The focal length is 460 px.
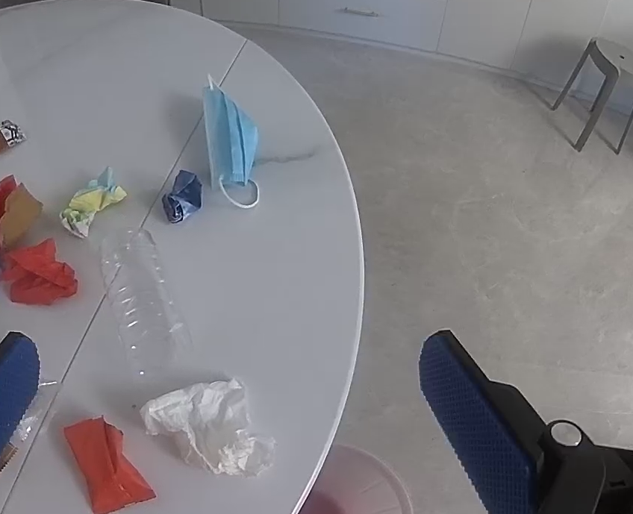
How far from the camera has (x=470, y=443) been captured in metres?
0.092

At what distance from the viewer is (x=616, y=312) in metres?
1.359

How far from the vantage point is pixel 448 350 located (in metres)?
0.107

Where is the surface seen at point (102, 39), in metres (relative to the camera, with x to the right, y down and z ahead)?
(-0.366, -0.383, 0.680)

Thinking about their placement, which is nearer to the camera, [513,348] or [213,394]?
[213,394]

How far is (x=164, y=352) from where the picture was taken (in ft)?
1.288

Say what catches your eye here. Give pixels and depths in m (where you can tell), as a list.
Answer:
- red wrapper (107,462): 0.310 m
- clear plastic bottle (144,295)
- crumpled white tissue (207,421): 0.355 m

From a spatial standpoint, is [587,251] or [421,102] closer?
[587,251]

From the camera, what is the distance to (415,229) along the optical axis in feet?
4.796

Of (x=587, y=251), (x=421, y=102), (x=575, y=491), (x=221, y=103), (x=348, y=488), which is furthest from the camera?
(x=421, y=102)

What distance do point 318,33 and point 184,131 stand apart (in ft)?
5.822

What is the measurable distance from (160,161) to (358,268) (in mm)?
268

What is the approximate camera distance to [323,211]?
50.2 cm

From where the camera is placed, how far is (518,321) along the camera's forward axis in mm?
1308

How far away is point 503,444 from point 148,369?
35.8 centimetres

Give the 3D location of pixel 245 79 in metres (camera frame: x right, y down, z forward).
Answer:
(-0.099, -0.257, 0.629)

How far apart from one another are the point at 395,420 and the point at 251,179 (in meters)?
0.830

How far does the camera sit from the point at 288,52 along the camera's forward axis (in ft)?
6.506
